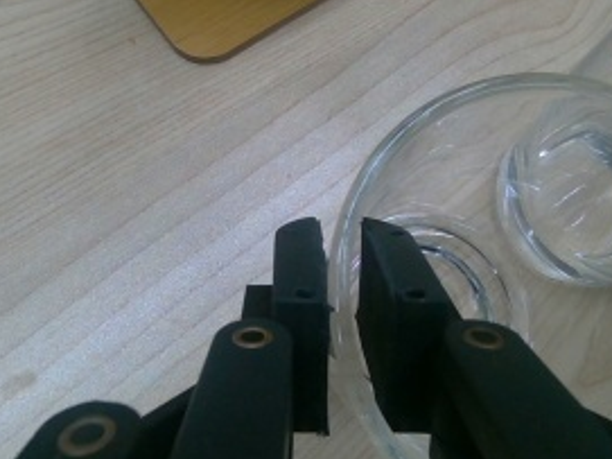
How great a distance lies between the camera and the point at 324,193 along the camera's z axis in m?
0.164

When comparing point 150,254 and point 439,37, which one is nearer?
point 150,254

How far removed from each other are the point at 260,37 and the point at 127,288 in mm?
99

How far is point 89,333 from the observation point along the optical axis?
0.143 meters

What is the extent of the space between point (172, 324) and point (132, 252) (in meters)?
0.026

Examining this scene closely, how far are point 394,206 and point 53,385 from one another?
11.6cm

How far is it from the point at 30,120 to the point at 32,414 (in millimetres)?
92

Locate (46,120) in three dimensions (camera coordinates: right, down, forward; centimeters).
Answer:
(-8.5, -3.6, 15.8)

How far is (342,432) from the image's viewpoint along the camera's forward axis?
0.464ft

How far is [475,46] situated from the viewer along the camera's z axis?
187mm

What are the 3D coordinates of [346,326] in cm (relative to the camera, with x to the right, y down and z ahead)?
(1.1, 2.6, 13.0)

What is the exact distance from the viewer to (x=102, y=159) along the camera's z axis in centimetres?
15.7

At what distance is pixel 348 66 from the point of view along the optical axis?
7.00 inches

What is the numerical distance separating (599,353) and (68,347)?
0.167m

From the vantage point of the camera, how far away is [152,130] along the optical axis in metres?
0.162

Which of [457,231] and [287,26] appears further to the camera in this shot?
[287,26]

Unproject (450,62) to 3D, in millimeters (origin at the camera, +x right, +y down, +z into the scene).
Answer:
(54, -62, 184)

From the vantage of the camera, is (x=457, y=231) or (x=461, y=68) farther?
(x=461, y=68)

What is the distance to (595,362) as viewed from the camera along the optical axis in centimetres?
16.1

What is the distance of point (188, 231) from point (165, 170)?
22 mm

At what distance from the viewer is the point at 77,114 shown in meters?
0.160
